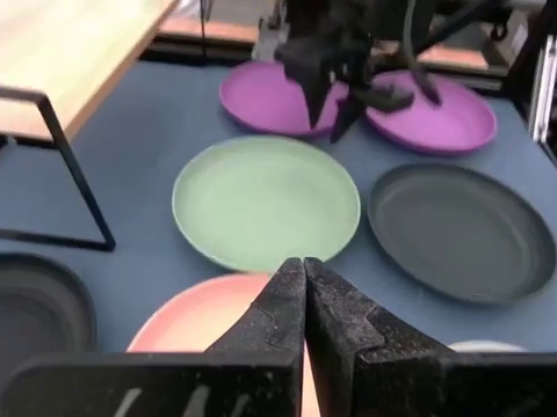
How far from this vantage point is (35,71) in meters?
0.317

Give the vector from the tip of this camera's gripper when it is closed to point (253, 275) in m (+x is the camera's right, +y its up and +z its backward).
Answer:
(-0.031, -0.040, -0.228)

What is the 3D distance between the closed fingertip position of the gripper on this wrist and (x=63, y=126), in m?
0.245

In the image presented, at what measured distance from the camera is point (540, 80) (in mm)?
568

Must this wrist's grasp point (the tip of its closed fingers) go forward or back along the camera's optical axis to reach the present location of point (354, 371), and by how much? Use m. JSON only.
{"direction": "back", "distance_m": 0.049}

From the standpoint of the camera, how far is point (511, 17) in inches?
31.18

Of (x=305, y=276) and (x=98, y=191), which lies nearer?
(x=305, y=276)

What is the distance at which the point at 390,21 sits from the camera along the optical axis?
323mm

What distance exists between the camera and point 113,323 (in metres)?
0.320

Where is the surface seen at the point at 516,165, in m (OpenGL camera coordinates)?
(0.319, 0.058, -0.506)

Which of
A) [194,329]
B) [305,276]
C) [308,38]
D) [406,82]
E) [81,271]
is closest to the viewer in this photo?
[305,276]

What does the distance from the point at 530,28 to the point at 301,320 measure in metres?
0.695

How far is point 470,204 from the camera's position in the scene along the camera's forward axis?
43.9 centimetres

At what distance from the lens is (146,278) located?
0.352m

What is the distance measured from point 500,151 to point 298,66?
330mm

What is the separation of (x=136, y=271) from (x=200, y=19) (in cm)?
55.7

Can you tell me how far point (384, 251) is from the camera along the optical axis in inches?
15.42

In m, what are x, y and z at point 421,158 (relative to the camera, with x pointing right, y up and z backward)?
(0.190, 0.067, -0.503)

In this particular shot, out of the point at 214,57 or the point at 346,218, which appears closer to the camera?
the point at 346,218

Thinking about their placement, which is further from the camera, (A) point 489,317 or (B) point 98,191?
(B) point 98,191

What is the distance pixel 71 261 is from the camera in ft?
1.181

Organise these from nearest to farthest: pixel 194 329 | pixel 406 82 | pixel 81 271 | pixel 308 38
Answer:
pixel 194 329 → pixel 81 271 → pixel 308 38 → pixel 406 82

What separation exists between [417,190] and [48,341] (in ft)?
1.325

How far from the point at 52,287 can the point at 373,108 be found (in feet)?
1.163

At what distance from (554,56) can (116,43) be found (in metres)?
0.602

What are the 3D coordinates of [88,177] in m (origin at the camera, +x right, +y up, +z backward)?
(-0.224, 0.036, -0.437)

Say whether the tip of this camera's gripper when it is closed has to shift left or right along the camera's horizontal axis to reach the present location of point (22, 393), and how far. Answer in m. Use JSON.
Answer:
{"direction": "left", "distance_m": 0.032}
